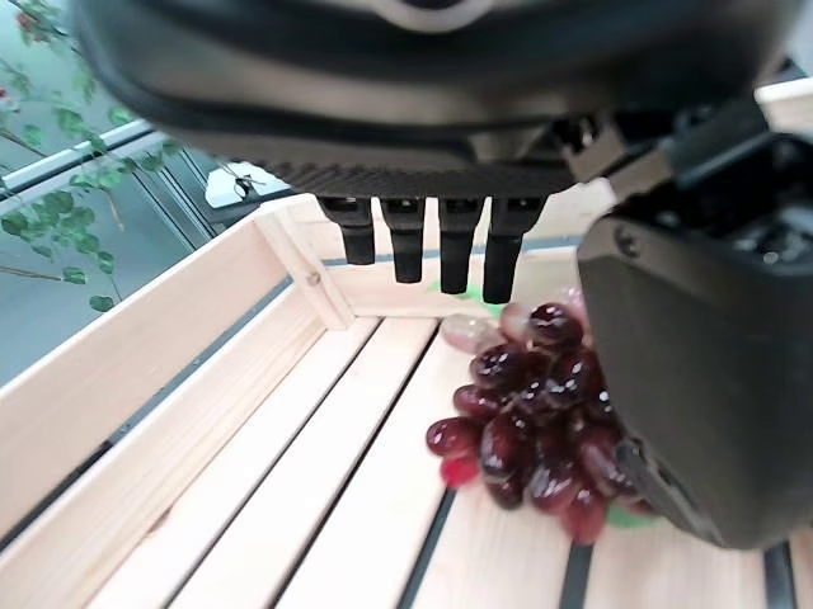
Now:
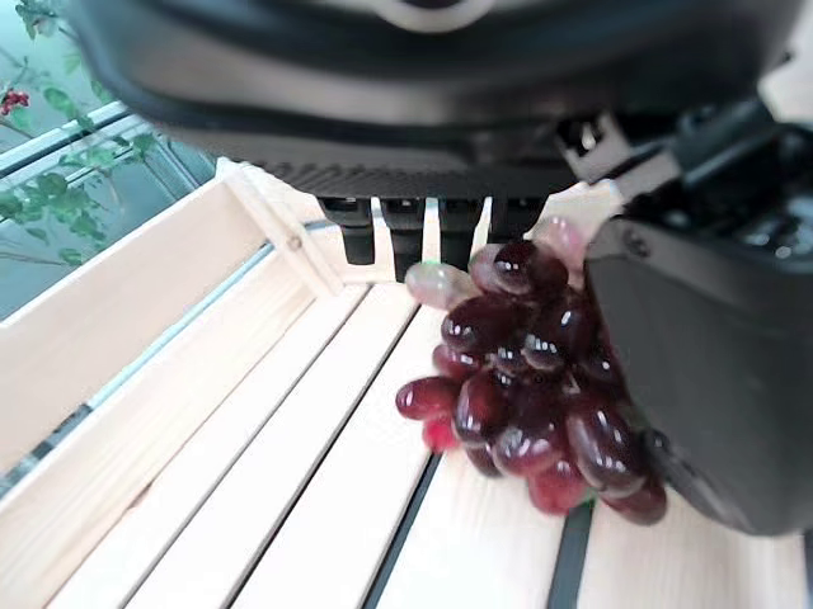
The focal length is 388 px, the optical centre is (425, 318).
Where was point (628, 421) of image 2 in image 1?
hidden
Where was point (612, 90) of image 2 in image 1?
on the gripper
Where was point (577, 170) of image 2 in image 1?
on the gripper
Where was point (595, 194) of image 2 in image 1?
hidden
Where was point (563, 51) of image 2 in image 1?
on the gripper
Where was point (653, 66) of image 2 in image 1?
on the gripper
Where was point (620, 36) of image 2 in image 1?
on the gripper
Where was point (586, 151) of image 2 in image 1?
on the gripper
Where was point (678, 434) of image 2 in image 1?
on the gripper
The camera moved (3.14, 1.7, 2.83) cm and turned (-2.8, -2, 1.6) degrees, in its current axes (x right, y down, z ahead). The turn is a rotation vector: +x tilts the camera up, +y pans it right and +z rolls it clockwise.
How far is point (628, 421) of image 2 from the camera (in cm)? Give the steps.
In image 1: hidden, so can't triangulate
Depth ≈ 11.4 cm
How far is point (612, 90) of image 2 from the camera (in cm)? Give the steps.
In image 1: it moves with the camera, so can't triangulate
Depth ≈ 4.8 cm
